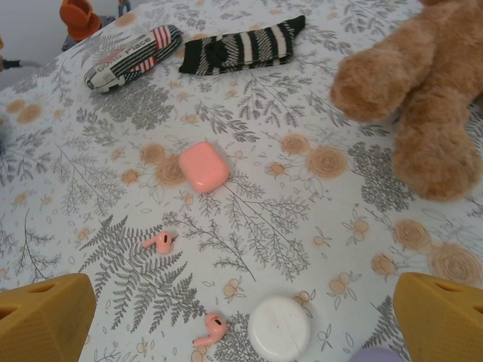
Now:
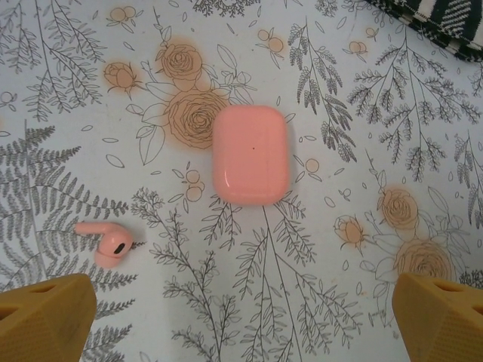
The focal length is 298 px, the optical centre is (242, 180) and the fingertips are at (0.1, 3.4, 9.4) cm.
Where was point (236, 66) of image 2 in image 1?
[178, 139]
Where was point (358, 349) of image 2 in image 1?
[313, 216]
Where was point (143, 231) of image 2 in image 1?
[174, 230]
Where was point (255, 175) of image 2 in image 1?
[208, 171]
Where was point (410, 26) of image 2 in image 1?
[250, 68]
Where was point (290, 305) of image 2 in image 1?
[264, 219]
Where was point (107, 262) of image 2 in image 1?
[164, 251]
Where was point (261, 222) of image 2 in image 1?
[228, 192]
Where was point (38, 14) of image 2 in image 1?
[82, 177]
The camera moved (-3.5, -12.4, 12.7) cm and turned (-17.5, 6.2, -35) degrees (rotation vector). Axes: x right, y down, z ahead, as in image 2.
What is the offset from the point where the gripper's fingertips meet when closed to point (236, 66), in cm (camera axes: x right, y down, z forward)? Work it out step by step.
Match in image 1: (178, 139)
Lens distortion: small
With the camera's turn undone = (178, 139) rotated by (17.5, -6.2, 35) degrees = (206, -3)
Parallax in y = -3 - 66 = -69 px
Pixels from centre = -3 - 180 = -183 px
Depth = (focal length × move down - pixels from centre × move ahead) / parallax = (298 × (-12.4) - (-183) × 12.7) / (-69) = (-3695.2 - (-2324.1)) / (-69) = -1371.1 / (-69) = 19.9 cm
Right of the camera = (x - centre x) × depth / focal length = (236 - 242) × 19.9 / 298 = -0.4 cm
Down from the camera = (y - centre y) × depth / focal length = (66 - 180) × 19.9 / 298 = -7.6 cm
Offset = (right, down, depth) - fingertips = (-0.4, -7.6, 19.9) - (0.1, 3.4, 9.4) = (-0.5, -11.0, 10.5) cm
Between the fingers? no
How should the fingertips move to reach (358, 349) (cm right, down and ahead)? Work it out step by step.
Match in image 1: (313, 216)
Lens distortion: small
With the camera's turn undone = (313, 216) rotated by (17.5, -6.2, 35) degrees = (275, 154)
Parallax in y = 154 - 349 = -195 px
Pixels from centre = 154 - 180 = -26 px
Depth = (focal length × move down - pixels from centre × move ahead) / parallax = (298 × (-12.4) - (-26) × 12.7) / (-195) = (-3695.2 - (-330.2)) / (-195) = -3365 / (-195) = 17.3 cm
Right of the camera = (x - centre x) × depth / focal length = (358 - 242) × 17.3 / 298 = 6.7 cm
Down from the camera = (y - centre y) × depth / focal length = (349 - 180) × 17.3 / 298 = 9.8 cm
Offset = (right, down, depth) - fingertips = (6.7, 9.8, 17.3) - (0.1, 3.4, 9.4) = (6.6, 6.4, 7.9) cm
Between the fingers? no
